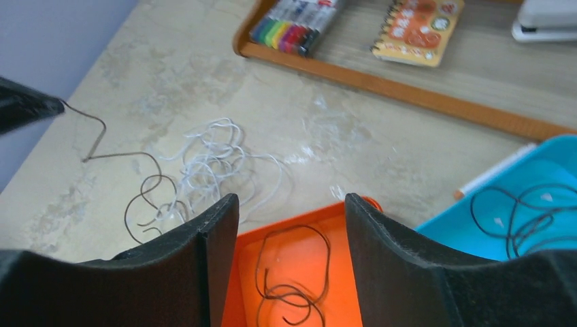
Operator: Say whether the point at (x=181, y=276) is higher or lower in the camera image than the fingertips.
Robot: lower
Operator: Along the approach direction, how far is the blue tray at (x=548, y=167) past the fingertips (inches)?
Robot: 4.0 inches
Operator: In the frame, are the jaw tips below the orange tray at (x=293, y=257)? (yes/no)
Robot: no
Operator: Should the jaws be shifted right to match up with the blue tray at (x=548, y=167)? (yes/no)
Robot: yes
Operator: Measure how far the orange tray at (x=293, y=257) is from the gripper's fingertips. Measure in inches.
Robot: 8.4 inches
